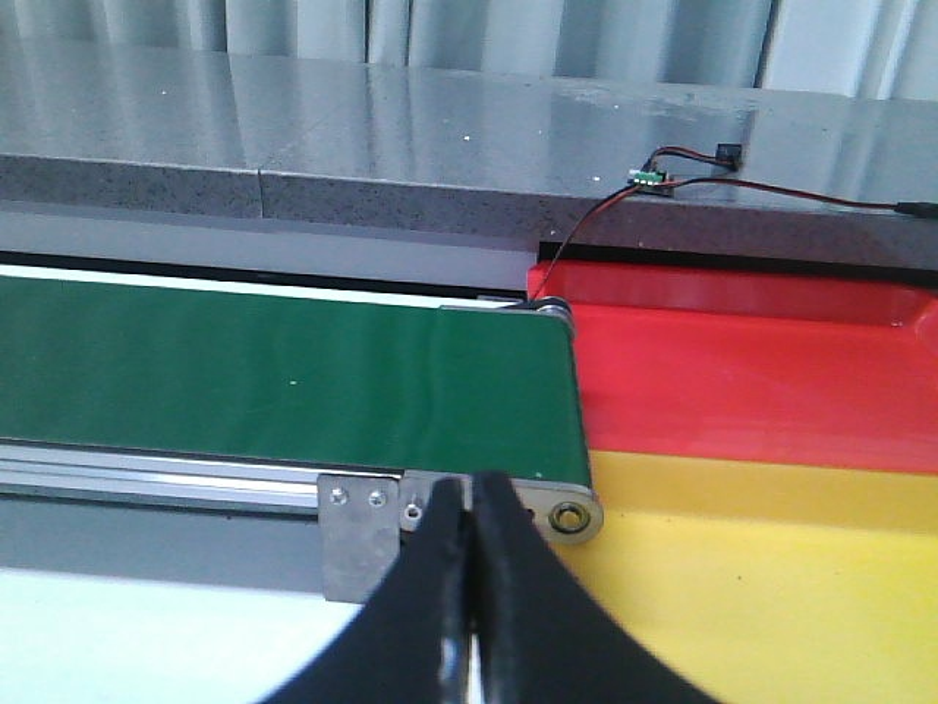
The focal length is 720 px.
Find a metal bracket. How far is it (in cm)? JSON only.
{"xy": [359, 524], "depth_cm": 29.6}
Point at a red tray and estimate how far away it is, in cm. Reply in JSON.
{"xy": [767, 367], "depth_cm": 51.1}
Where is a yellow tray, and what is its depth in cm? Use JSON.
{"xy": [780, 583], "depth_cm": 33.5}
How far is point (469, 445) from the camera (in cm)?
30.6
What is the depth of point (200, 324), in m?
0.388
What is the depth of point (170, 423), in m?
0.307
